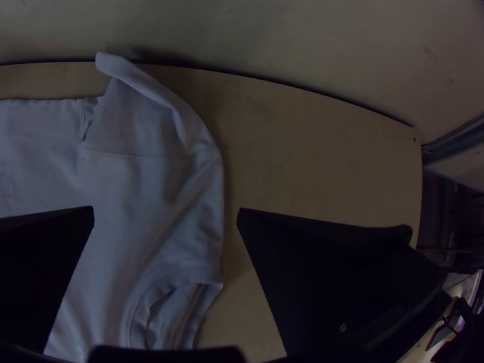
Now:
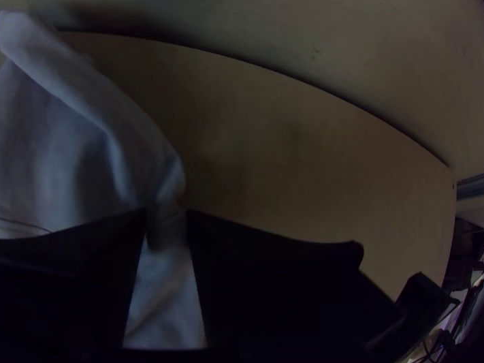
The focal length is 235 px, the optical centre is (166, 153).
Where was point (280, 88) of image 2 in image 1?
[250, 85]
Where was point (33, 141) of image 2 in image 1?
[137, 117]
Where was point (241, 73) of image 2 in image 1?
[229, 80]
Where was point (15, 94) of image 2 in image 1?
[125, 96]
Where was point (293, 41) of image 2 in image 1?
[255, 59]
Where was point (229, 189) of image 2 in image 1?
[226, 134]
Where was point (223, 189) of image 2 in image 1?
[223, 134]
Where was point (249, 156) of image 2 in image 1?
[235, 119]
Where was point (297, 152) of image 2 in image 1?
[260, 115]
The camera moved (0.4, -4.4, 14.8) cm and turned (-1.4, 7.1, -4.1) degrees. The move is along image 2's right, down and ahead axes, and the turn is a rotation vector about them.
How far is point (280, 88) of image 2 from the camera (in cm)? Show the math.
Match in image 1: (250, 85)
Lens distortion: too large to triangulate
Depth ≈ 13.1 cm
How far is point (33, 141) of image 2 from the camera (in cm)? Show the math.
Match in image 1: (137, 117)
Lens distortion: too large to triangulate
Depth ≈ 10.1 cm
